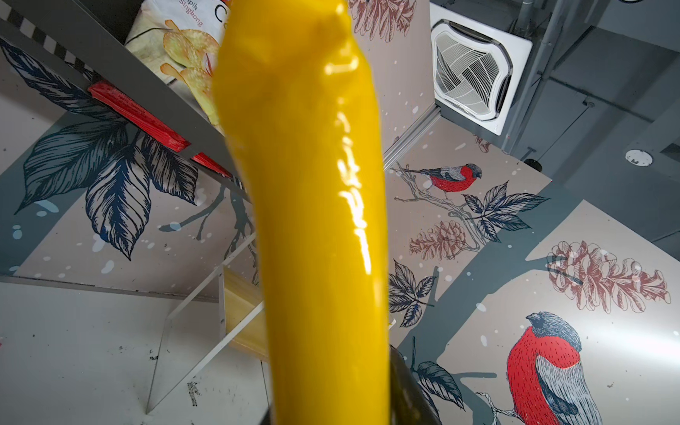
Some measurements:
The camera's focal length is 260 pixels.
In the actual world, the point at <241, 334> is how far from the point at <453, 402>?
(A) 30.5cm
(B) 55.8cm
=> (B)
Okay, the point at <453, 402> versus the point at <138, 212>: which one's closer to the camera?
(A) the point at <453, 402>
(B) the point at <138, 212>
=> (B)
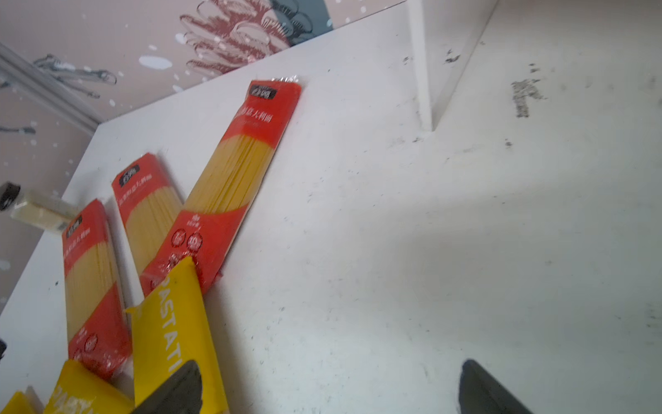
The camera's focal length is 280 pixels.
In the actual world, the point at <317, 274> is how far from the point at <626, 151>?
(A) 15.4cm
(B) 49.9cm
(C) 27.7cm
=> (C)
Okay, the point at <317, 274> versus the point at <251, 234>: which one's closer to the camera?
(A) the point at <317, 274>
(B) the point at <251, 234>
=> (A)
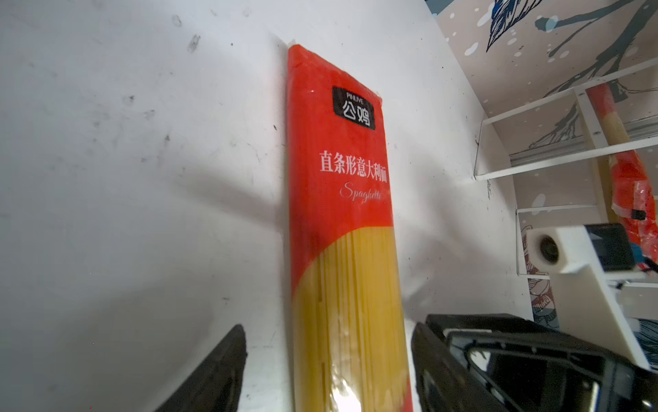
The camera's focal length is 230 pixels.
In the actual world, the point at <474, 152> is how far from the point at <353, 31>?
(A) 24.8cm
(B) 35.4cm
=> (B)
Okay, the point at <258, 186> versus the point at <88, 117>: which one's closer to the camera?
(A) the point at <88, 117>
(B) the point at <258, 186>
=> (A)
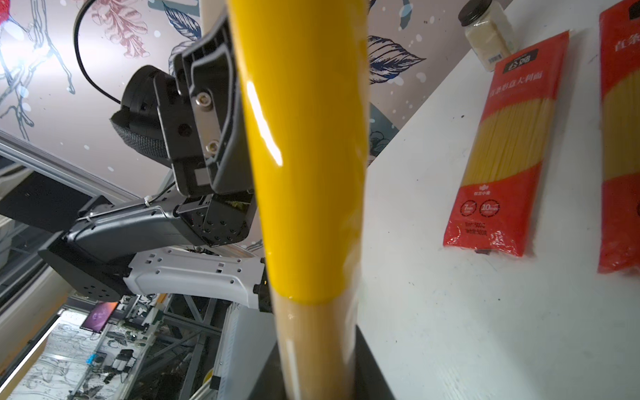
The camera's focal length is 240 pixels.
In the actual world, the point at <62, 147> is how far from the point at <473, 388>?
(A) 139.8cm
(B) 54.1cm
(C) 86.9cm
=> (C)
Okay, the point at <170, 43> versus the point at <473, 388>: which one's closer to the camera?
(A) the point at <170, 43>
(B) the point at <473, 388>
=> (B)
